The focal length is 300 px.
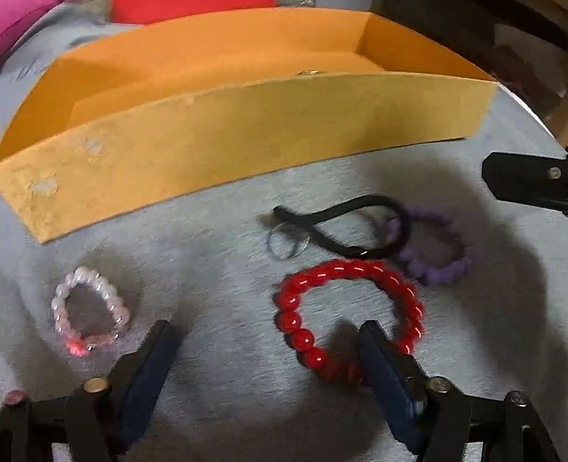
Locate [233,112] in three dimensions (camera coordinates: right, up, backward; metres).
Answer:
(-0.024, 0.057, -0.136)

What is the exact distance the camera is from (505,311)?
0.431ft

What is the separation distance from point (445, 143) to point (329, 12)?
20.3cm

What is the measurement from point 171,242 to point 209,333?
0.173 feet

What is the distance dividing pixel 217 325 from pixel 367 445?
0.267 feet

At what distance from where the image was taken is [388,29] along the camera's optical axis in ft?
0.927

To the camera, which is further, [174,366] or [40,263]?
[40,263]

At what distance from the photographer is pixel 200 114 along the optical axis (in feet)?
0.424

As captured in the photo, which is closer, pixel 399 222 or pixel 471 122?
pixel 399 222

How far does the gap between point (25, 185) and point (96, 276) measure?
62 mm

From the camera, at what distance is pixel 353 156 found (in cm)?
19.6

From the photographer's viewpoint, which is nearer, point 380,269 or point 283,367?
point 283,367

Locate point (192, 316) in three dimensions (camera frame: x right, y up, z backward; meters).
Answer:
(-0.040, -0.037, -0.124)

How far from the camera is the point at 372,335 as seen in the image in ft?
0.335

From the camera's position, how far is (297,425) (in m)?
0.098

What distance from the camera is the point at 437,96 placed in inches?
6.93

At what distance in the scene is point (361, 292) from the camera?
135 millimetres

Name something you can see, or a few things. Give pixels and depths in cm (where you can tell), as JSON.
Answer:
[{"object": "red bead bracelet", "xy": [345, 311]}, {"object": "orange box", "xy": [244, 130], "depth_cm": 14.7}, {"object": "purple bead bracelet", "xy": [435, 253]}, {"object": "ring", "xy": [287, 242]}, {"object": "pink-white bead bracelet", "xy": [90, 307]}]
